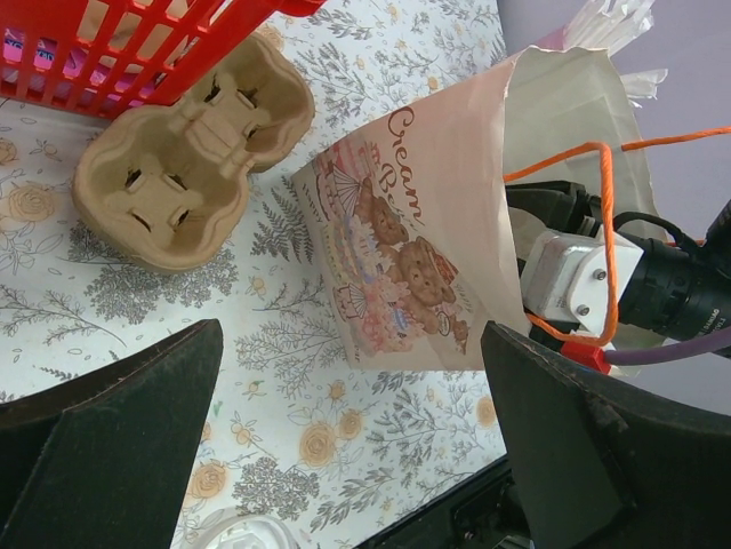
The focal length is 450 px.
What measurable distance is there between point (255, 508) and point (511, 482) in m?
0.354

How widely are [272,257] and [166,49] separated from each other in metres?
0.210

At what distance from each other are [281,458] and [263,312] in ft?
0.434

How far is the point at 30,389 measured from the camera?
0.301 meters

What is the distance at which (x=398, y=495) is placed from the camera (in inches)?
18.79

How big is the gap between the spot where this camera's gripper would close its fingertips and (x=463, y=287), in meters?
0.184

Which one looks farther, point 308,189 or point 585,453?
point 308,189

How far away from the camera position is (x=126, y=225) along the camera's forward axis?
0.956 ft

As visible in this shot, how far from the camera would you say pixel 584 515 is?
0.276 ft

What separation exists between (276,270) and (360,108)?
230mm

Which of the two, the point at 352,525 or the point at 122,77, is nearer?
the point at 122,77

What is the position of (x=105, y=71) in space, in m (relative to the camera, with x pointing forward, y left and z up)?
(0.291, 0.165, 0.136)

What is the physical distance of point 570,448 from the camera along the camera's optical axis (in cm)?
9.0

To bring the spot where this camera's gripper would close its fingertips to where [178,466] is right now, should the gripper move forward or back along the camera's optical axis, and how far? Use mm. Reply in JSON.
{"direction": "back", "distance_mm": 34}

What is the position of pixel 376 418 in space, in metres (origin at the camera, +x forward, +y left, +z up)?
(0.475, -0.021, -0.148)

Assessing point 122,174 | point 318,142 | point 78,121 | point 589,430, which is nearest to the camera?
point 589,430

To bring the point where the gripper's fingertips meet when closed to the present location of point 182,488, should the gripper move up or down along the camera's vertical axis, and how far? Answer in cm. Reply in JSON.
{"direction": "down", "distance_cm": 3.8}

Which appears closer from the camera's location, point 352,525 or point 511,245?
point 511,245

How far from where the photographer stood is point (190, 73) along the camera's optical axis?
0.280 m

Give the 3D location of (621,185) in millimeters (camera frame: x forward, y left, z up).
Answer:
(332, -198, 69)

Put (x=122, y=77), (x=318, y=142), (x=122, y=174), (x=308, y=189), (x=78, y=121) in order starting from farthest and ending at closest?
(x=318, y=142) → (x=308, y=189) → (x=78, y=121) → (x=122, y=174) → (x=122, y=77)

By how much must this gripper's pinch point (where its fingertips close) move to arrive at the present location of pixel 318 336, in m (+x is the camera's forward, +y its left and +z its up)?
(0.297, 0.037, -0.040)

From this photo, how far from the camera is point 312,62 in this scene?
19.43 inches

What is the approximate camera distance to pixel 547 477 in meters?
0.100

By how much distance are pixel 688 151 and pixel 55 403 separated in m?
0.763

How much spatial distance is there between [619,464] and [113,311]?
351 millimetres

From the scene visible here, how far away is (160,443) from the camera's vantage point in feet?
0.342
